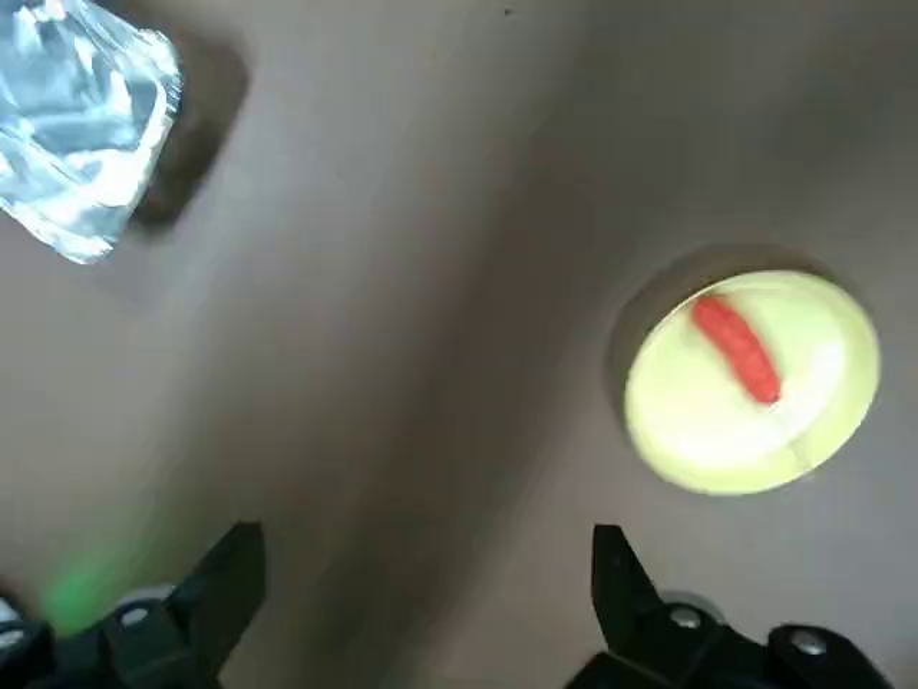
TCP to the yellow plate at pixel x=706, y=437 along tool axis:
294 millimeters
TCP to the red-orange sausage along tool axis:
249 millimeters
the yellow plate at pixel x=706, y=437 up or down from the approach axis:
down
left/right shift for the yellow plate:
right 203 millimeters
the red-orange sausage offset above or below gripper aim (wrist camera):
up 35 millimeters
